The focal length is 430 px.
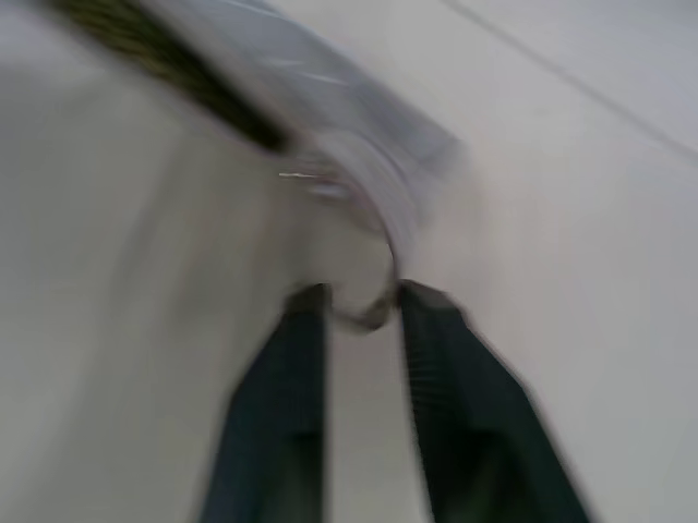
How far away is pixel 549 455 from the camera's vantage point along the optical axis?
61mm

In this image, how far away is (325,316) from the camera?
81 millimetres

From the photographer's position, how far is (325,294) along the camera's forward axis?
8.9 cm

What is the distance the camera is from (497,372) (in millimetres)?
68

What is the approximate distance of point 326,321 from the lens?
8.0 cm

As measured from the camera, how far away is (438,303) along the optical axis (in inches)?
3.30

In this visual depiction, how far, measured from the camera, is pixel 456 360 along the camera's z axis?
0.227ft

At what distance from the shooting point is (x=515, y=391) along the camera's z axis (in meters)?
0.066
